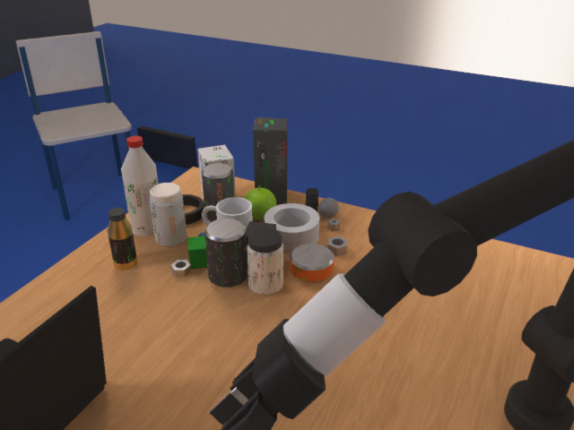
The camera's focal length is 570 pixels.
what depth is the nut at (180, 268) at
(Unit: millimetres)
1070
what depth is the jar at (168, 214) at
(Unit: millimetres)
1115
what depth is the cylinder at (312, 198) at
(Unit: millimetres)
1244
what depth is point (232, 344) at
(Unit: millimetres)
924
